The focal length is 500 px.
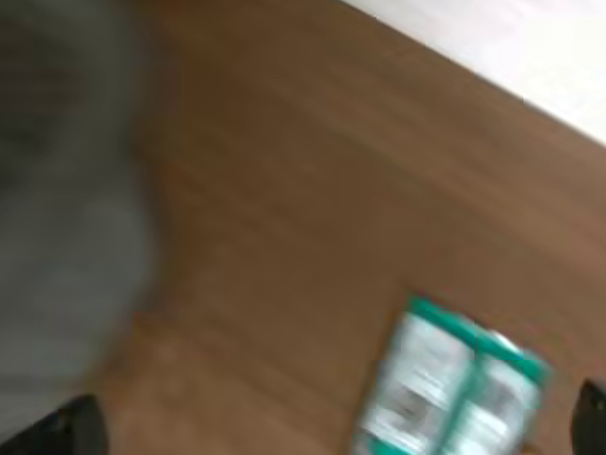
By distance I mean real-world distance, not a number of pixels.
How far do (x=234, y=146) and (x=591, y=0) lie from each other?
357 millimetres

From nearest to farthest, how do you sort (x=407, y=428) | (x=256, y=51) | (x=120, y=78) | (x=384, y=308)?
(x=407, y=428)
(x=384, y=308)
(x=120, y=78)
(x=256, y=51)

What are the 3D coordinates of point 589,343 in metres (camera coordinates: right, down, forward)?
(0.280, 0.113, 0.464)

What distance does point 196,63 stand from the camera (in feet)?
1.81

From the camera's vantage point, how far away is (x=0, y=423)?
1.290 ft

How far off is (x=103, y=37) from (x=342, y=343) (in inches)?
15.50

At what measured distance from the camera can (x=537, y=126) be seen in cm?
54.4

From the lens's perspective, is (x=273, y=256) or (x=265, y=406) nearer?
(x=265, y=406)

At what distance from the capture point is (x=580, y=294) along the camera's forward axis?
0.48 meters

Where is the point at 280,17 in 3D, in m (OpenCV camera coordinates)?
(-0.025, -0.239, 0.578)

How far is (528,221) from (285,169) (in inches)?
10.16

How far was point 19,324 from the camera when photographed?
16.52 inches

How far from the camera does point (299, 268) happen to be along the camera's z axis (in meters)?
0.48

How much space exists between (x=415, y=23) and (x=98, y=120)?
356 mm

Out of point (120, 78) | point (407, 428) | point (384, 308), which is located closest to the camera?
point (407, 428)

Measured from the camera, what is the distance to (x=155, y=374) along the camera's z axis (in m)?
0.44

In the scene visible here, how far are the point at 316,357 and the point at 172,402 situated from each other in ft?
0.43

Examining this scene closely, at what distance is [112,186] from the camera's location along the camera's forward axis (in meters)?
0.46

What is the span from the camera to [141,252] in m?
0.46

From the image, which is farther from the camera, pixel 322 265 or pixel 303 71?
pixel 303 71

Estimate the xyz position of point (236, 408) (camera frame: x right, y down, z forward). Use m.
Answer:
(-0.058, 0.158, 0.433)

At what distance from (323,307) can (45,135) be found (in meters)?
0.31
